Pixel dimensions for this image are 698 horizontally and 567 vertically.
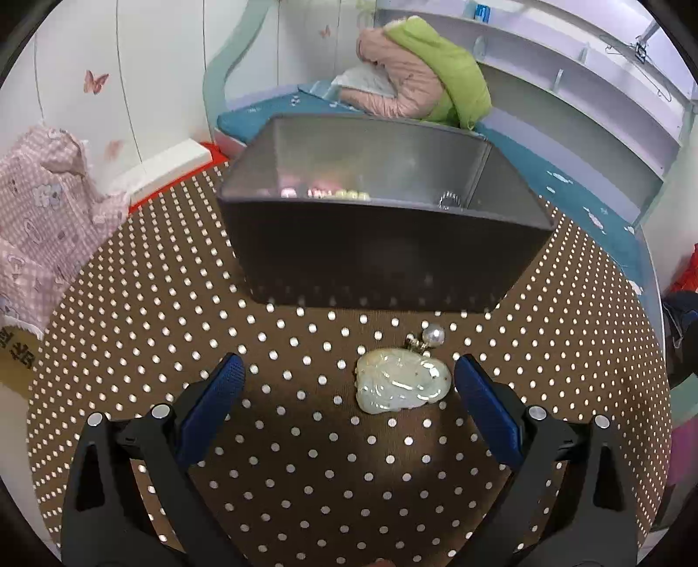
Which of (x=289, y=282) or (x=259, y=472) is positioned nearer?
(x=259, y=472)

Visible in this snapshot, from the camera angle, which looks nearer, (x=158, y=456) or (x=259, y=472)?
(x=158, y=456)

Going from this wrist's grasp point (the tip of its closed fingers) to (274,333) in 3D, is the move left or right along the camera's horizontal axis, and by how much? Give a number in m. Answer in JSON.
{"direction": "left", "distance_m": 0.037}

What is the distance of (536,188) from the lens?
2.682ft

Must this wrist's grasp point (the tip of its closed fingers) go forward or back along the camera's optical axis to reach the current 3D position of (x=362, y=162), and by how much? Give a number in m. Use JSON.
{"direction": "forward", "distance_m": 0.035}

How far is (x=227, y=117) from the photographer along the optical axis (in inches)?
39.07

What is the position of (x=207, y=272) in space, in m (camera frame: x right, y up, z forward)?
(-0.086, 0.005, 0.148)

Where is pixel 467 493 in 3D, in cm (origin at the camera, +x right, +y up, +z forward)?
(5.3, -9.6, 8.3)

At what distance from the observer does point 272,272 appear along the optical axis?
116 millimetres

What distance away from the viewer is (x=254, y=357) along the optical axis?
119 millimetres

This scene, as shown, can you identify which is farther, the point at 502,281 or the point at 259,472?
the point at 502,281

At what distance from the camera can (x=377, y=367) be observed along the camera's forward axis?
0.112 m

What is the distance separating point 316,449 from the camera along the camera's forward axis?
9.6 cm

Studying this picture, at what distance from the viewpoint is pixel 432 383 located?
0.109 metres

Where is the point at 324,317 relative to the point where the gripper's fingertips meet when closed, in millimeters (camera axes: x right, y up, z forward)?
(-12, 16, 5)

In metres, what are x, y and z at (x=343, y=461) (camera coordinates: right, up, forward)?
(-0.002, -0.076, 0.094)

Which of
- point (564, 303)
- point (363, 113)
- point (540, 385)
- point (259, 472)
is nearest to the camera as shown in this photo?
point (259, 472)

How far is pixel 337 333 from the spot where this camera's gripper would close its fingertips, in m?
0.011

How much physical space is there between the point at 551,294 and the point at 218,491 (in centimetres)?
23.3

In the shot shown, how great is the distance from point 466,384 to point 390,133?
145 millimetres

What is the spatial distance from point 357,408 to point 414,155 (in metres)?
0.153

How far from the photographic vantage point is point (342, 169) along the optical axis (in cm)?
17.0

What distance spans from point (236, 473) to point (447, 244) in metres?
0.130

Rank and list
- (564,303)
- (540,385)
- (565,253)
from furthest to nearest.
(565,253)
(564,303)
(540,385)

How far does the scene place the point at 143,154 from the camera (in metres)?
0.855

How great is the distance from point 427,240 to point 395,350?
5.2 centimetres
